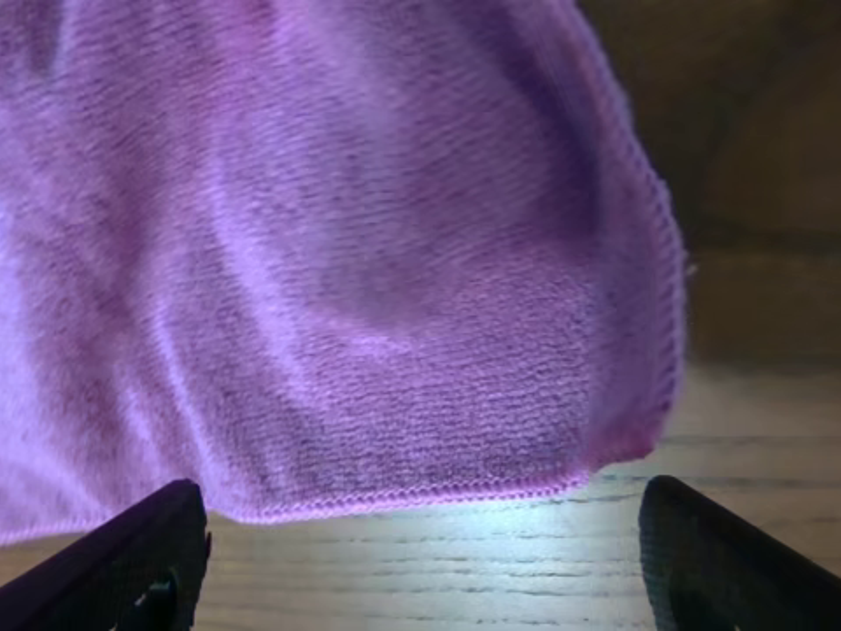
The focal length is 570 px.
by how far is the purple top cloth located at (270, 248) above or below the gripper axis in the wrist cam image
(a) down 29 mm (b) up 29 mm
b
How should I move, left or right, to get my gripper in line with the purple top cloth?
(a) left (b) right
a
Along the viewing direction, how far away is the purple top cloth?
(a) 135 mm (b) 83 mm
a
